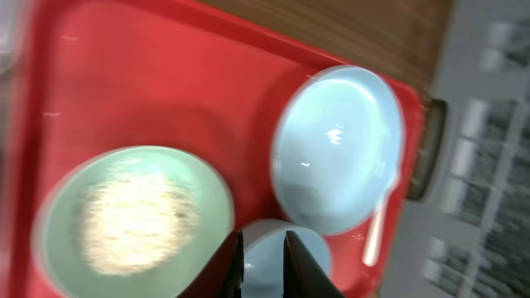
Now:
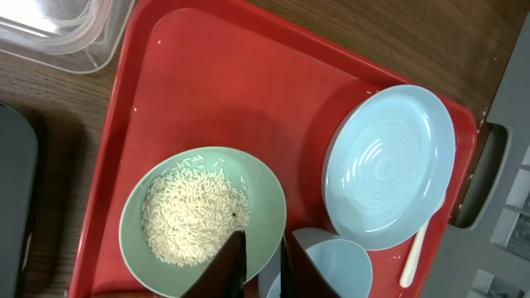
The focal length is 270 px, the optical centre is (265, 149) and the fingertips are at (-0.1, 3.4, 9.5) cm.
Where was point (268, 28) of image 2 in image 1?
[195, 17]
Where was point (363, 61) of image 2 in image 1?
[299, 45]
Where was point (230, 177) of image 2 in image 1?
[171, 177]
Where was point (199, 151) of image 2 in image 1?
[129, 152]
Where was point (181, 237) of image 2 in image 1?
[121, 245]
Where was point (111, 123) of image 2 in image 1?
[25, 132]
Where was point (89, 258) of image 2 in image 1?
[17, 281]
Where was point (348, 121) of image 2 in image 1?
[290, 108]
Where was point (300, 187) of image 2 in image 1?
[249, 179]
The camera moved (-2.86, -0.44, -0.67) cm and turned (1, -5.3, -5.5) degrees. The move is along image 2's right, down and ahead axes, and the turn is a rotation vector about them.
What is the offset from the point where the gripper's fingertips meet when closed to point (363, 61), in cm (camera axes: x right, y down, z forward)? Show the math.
Same point in image 1: (299, 45)
Lens distortion: small
Corrected for the turn = (299, 45) rotated by (-1, 5.3, 5.5) degrees = (334, 54)
Disparity in x = 334 - 363 = -29 px
Pixels from centre = 334 - 265 = 69 px
Depth = (focal length × move right - pixels from centre × move ahead) / disparity = (270 × (-2.86) - 69 × (-0.67)) / (-29) = (-772.2 - (-46.23)) / (-29) = -725.97 / (-29) = 25.0 cm
Right of the camera = (x - centre x) × depth / focal length = (363 - 265) × 25.0 / 270 = 9.1 cm
Down from the camera = (y - centre y) × depth / focal length = (61 - 149) × 25.0 / 270 = -8.1 cm
Offset = (right, down, depth) - fingertips = (9.1, -8.1, 25.0) - (-0.1, 3.4, 9.5) = (9.2, -11.5, 15.5) cm
Between the fingers? no
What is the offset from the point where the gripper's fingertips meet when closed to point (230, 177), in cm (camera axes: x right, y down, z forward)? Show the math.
Same point in image 1: (171, 177)
Lens distortion: small
Corrected for the turn = (171, 177) rotated by (-1, 5.3, 5.5) degrees = (196, 173)
Disparity in x = 196 - 230 = -34 px
Pixels from centre = 196 - 265 = -69 px
Depth = (focal length × move right - pixels from centre × move ahead) / disparity = (270 × (-2.86) - (-69) × (-0.67)) / (-34) = (-772.2 - 46.23) / (-34) = -818.43 / (-34) = 24.1 cm
Right of the camera = (x - centre x) × depth / focal length = (230 - 265) × 24.1 / 270 = -3.1 cm
Down from the camera = (y - centre y) × depth / focal length = (177 - 149) × 24.1 / 270 = 2.5 cm
Offset = (right, down, depth) - fingertips = (-3.1, 2.5, 24.1) - (-0.1, 3.4, 9.5) = (-3.0, -0.9, 14.6) cm
Between the fingers? no
